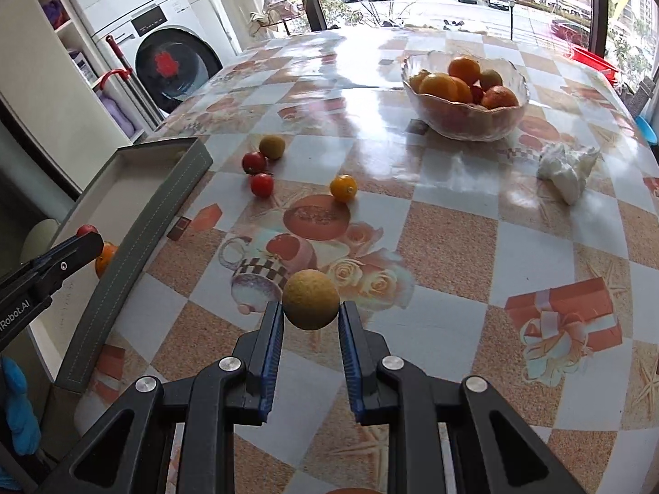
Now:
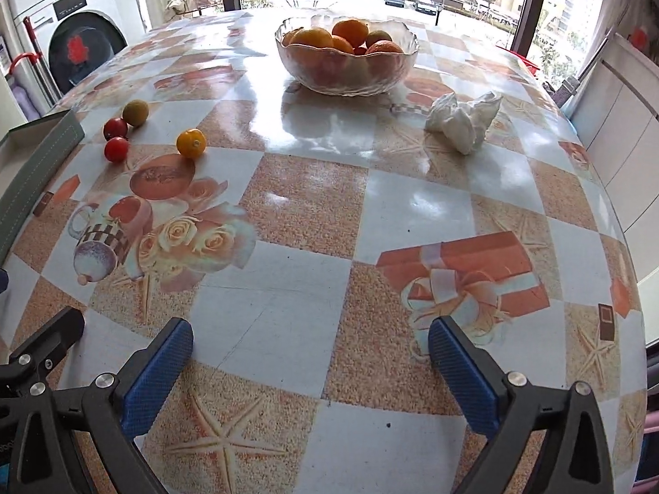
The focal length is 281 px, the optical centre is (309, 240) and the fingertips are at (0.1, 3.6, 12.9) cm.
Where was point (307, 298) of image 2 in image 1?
[454, 334]
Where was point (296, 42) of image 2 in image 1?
[427, 91]
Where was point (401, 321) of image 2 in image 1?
[517, 353]
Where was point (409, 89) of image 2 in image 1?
[520, 130]
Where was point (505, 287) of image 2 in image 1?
[592, 326]
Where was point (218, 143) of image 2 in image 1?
[367, 187]
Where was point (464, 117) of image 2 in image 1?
[572, 174]
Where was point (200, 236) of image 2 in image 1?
[366, 279]
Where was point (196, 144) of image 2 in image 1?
[350, 190]
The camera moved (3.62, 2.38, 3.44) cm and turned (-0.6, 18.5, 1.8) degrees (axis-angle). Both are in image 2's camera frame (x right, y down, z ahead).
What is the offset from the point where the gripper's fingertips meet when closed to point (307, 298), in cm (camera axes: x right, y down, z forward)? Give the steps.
In image 1: (454, 334)
Lens distortion: too large to triangulate
Depth: about 12.1 cm
Right of the camera = (x - centre x) * depth / focal length = (307 - 309) * 12.1 / 281 = -0.1 cm
Down from the camera = (y - centre y) * depth / focal length = (298 - 240) * 12.1 / 281 = 2.5 cm
Offset = (right, down, depth) - fingertips = (-0.1, 2.5, 12.1) - (0.1, 3.6, 12.9) = (-0.2, -1.1, -0.8) cm
Is that point where the fingertips would close? maybe
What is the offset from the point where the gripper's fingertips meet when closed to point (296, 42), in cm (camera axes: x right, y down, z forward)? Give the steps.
In image 1: (427, 91)
Lens distortion: too large to triangulate
Depth: about 17.6 cm
Right of the camera: about -0.9 cm
Down from the camera: about -15.2 cm
Offset = (right, down, depth) - fingertips = (-0.9, -15.2, 17.6) - (0.1, 3.6, 12.9) = (-1.0, -18.8, 4.7) cm
Is that point where the fingertips would close? no
